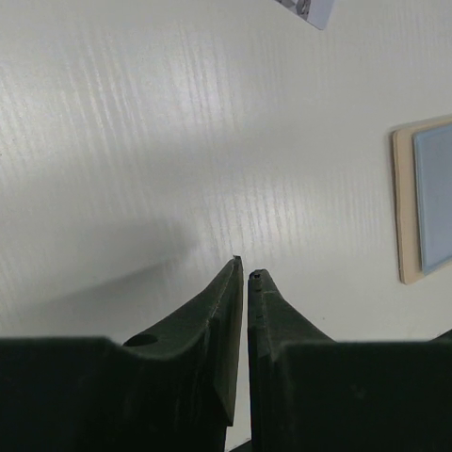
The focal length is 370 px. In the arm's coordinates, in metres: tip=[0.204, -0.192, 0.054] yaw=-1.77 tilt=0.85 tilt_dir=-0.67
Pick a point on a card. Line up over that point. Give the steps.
Card: at (317, 19)
Spot straight below the gripper: (209, 257)
Offset right in the image: about 0.059 m
Offset up in the image: about 0.121 m
Image right, in the arm's axes = (cos(yaw), sin(yaw)) = (cos(-1.77), sin(-1.77)) = (-0.198, -0.980)
Image up, in the arm's axes = (-sin(yaw), cos(yaw)) = (0.980, -0.198)
Move = offset right * image right + offset up * image up = 0.059 * (-0.198, -0.980) + 0.121 * (0.980, -0.198) = (0.107, -0.082) m
Goal = tip + move = (0.204, -0.192) + (0.107, -0.082) = (0.311, -0.274) m
Distance to move = sqrt(0.107^2 + (-0.082)^2) = 0.135 m
Already lined up (within 0.02 m)? 0.135 >= 0.02, so no
